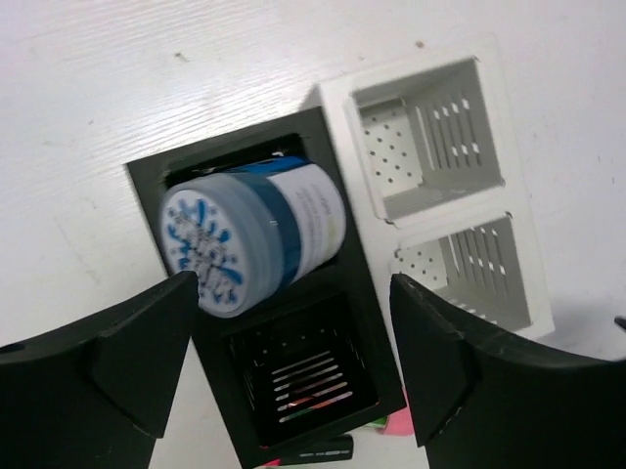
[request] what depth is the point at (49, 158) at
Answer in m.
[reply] 0.303 m
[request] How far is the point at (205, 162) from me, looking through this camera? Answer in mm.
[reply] 198 mm
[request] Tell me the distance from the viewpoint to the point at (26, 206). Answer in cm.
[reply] 30.5 cm
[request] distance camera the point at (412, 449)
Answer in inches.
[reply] 15.4 in
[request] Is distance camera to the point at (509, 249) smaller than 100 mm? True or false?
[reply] False
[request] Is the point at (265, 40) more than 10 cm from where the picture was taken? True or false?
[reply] True
